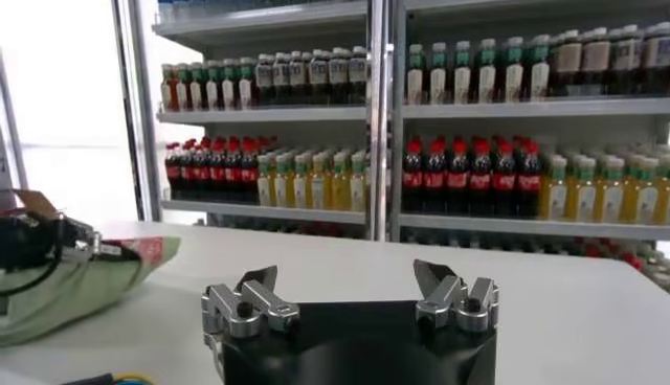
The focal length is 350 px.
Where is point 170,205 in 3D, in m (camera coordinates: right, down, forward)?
(-0.705, 0.037, 1.446)

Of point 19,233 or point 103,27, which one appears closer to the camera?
point 19,233

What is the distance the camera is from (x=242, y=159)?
1332 millimetres

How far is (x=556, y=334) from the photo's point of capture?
1.370 ft

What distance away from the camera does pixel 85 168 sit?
2461 millimetres

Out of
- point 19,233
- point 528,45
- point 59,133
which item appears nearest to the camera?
point 19,233

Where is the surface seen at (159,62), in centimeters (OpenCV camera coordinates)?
(-109.8, -82.4, 211.2)

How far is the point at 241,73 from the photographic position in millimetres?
1307

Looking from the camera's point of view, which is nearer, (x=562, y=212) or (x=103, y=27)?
(x=562, y=212)

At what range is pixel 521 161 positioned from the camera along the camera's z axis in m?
1.07

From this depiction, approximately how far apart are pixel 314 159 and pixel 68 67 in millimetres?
2167

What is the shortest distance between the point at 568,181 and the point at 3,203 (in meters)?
3.57

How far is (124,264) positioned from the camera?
430 millimetres

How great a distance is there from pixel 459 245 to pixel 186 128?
1.66m

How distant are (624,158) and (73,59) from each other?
3.02 m

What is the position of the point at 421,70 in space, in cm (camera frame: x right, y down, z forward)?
(26.7, -40.8, 112.0)

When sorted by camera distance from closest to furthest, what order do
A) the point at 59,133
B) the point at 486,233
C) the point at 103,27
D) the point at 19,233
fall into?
1. the point at 19,233
2. the point at 486,233
3. the point at 103,27
4. the point at 59,133

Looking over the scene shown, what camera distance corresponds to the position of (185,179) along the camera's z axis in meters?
1.42

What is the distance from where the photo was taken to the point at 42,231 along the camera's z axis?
35.1 cm

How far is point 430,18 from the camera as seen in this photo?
1.18 meters

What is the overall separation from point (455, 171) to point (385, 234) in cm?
30.7

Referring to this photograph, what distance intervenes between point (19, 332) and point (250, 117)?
3.262 feet

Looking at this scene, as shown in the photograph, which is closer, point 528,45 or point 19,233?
point 19,233
